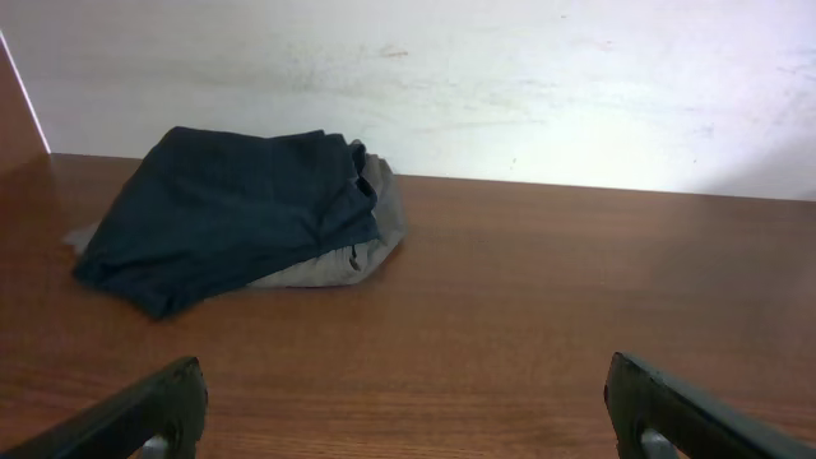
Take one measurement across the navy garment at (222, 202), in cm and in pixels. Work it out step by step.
True span ≈ 30.6 cm
Opposite edges: (83, 254), (364, 150)
Span in the image = √((364 − 83)² + (254 − 150)²) = 300 px
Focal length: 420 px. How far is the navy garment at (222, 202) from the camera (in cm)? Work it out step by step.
Depth = focal length × true span ÷ span in the image = 420 × 30.6 ÷ 300 = 42.8 cm
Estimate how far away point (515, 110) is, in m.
0.570
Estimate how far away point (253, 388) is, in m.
0.288
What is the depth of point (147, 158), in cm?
48.9
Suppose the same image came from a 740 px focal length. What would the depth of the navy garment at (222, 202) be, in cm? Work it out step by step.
Depth = focal length × true span ÷ span in the image = 740 × 30.6 ÷ 300 = 75.5 cm
